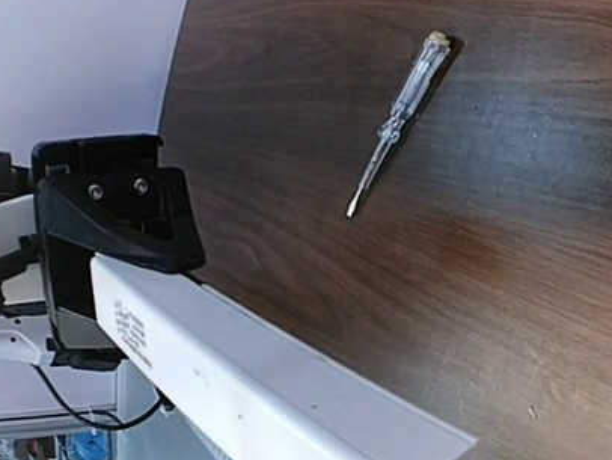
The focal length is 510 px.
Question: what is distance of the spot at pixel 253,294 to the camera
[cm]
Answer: 43.8 centimeters.

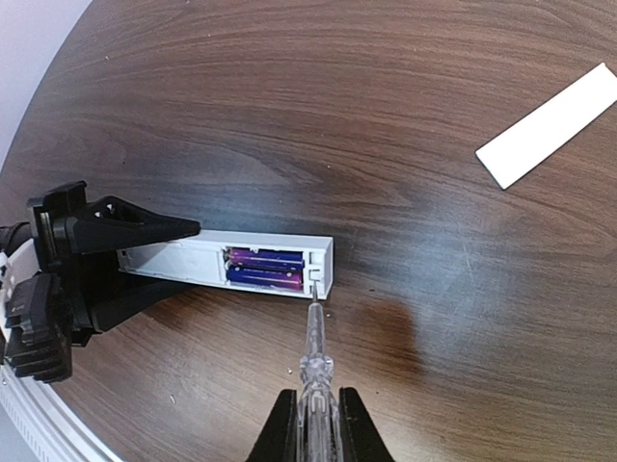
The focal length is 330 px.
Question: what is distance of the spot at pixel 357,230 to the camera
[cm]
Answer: 19.5 centimeters.

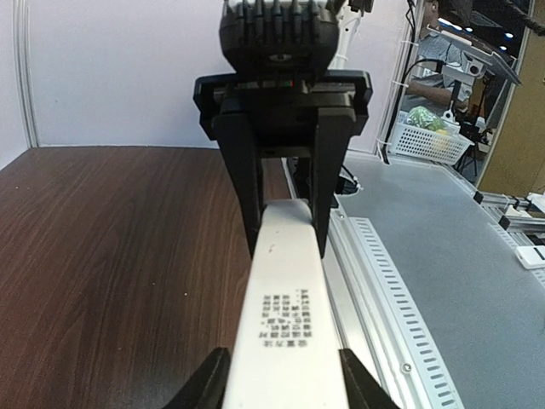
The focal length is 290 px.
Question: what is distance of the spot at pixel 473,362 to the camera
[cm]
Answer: 25.6 centimeters.

